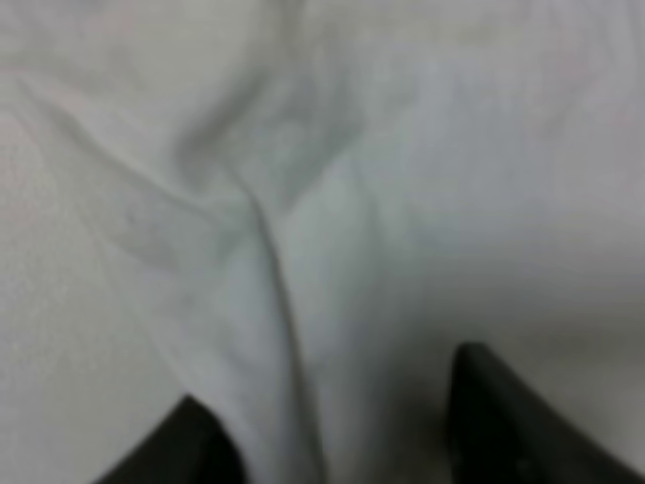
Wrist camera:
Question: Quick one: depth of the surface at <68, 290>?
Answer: 11.0 centimetres

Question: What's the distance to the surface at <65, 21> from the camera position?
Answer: 11.3 centimetres

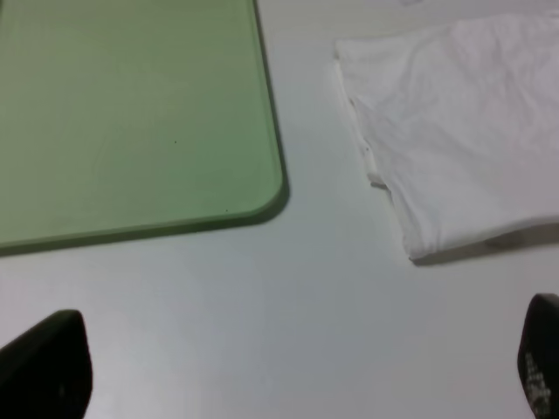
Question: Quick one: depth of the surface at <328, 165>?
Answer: 43.7 centimetres

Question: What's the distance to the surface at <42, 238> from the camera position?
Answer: 40.0 centimetres

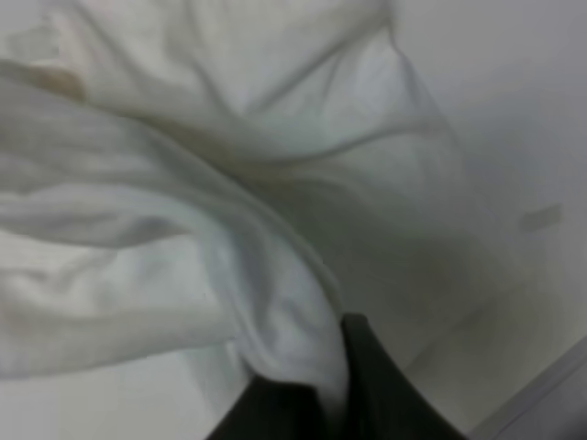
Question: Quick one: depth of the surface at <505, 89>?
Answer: 32.2 centimetres

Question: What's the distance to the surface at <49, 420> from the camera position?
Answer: 26.8 centimetres

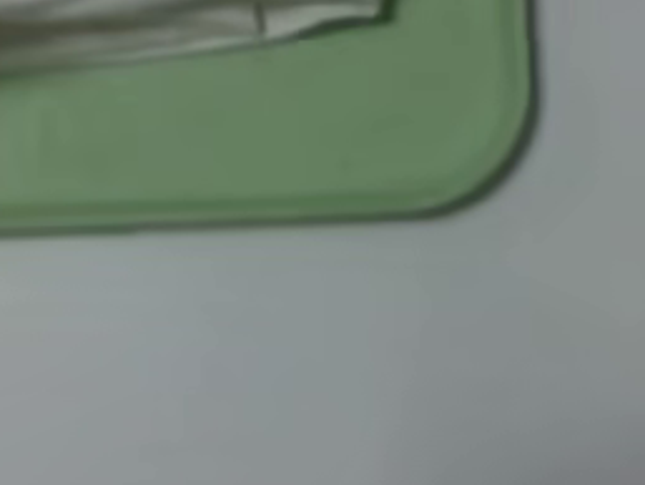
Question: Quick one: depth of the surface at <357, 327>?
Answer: 39.9 centimetres

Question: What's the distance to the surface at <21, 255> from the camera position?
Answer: 39.5 centimetres

